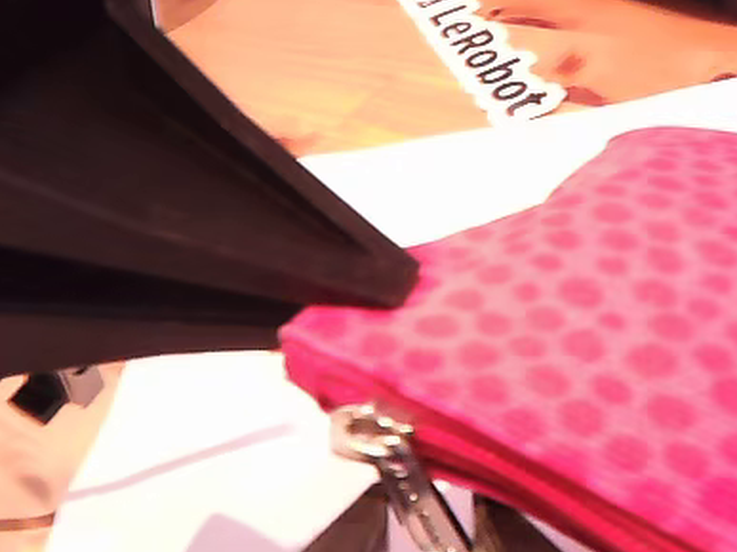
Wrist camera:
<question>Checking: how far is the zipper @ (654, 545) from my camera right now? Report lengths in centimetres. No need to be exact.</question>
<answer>approximately 9 cm</answer>
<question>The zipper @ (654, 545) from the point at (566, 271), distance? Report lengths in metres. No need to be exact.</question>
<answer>approximately 0.04 m</answer>
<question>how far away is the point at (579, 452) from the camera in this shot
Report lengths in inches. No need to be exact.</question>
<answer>approximately 4 in</answer>
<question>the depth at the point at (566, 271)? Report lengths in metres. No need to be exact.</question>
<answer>approximately 0.12 m</answer>
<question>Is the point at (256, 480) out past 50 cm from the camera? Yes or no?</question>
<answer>no</answer>
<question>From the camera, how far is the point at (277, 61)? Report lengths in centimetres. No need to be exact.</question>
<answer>approximately 44 cm</answer>
